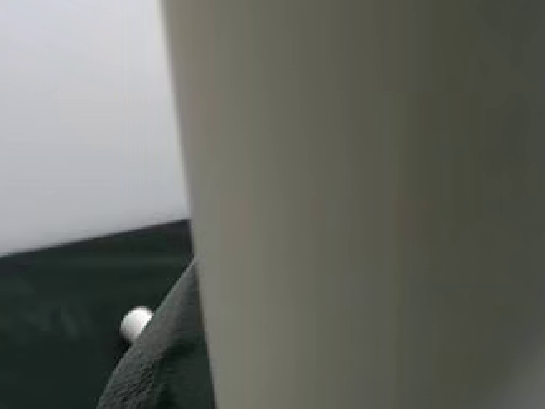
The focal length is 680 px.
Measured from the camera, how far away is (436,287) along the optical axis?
5.0 cm

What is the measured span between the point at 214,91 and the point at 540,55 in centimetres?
2.6

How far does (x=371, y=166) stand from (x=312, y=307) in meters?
0.01

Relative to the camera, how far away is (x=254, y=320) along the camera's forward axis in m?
0.06

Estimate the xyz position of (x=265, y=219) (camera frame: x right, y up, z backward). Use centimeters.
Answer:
(0.0, -0.1, -5.7)

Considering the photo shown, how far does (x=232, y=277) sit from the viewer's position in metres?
0.06

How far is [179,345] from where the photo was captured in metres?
0.07

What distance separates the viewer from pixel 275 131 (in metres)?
0.05

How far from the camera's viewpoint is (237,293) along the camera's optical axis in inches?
2.45

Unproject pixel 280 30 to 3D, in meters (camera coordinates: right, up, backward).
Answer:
(0.001, 0.013, -0.049)

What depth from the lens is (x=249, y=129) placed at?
0.06 m

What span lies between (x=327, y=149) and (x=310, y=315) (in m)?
0.01

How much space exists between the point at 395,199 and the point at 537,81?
0.01 meters

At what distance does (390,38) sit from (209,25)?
17 mm

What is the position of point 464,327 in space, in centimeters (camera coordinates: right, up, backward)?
(1.5, -0.9, -5.1)

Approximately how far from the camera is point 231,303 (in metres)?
0.06

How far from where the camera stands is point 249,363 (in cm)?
6.3
